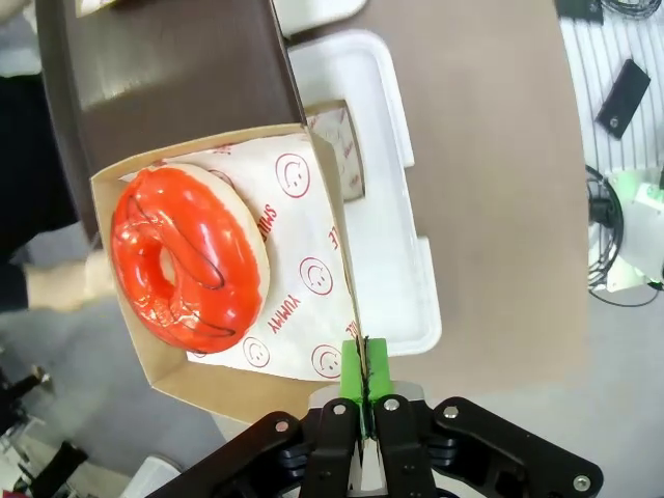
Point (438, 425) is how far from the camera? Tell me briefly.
Point (438, 425) sits about 94 mm away.
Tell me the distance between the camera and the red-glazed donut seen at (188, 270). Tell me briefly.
143 mm.
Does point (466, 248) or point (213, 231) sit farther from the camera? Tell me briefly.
Point (466, 248) is deeper.
